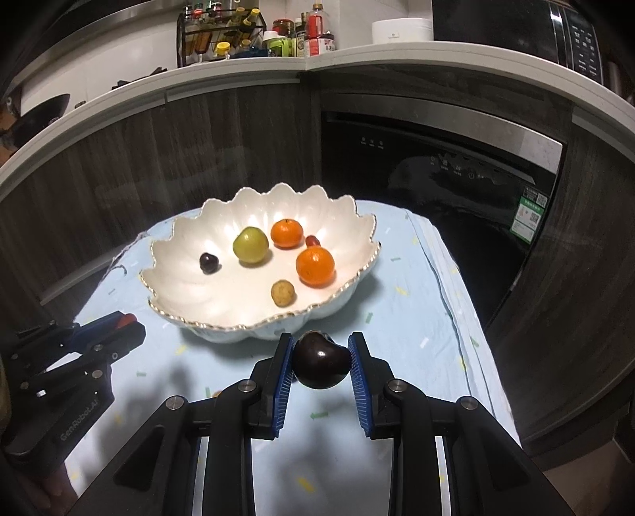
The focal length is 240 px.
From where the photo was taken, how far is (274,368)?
0.279 ft

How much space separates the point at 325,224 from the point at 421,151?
0.828ft

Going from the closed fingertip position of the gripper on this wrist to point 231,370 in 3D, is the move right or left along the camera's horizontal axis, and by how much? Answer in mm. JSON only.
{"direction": "left", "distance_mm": 86}

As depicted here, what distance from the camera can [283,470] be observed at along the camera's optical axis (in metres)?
0.140

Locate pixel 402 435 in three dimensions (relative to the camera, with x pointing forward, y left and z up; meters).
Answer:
(0.052, -0.022, -0.042)

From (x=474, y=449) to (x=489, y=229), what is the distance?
0.415m

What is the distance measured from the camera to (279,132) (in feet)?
1.930

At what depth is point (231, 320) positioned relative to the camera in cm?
25.0

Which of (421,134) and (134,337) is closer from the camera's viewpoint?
(134,337)

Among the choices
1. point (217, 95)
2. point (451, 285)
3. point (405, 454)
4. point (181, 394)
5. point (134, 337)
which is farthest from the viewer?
point (217, 95)

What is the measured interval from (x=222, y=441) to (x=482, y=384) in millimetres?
227

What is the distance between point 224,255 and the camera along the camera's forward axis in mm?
344

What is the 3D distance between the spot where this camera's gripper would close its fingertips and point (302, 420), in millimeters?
96

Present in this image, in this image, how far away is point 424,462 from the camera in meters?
0.041

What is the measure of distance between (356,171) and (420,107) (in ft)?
0.834

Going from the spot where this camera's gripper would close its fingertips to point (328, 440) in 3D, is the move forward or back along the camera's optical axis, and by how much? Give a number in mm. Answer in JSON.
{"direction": "forward", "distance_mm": 31}

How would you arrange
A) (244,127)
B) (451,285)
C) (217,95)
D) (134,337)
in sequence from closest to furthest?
(134,337) < (451,285) < (217,95) < (244,127)

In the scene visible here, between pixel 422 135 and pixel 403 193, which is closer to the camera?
pixel 422 135

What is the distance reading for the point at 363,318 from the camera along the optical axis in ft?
0.834

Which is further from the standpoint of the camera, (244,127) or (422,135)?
(244,127)

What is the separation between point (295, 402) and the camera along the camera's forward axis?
188mm

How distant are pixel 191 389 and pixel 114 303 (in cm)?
21.2

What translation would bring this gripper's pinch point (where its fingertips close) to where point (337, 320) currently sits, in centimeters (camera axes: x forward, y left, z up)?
(12.6, -1.8, -1.2)

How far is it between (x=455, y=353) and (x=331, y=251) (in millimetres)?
202

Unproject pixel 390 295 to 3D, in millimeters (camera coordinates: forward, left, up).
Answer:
(277, -82, -25)

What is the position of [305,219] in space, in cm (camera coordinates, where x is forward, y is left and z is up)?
(36.7, 2.1, 8.4)

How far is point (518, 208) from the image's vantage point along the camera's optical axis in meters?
0.280
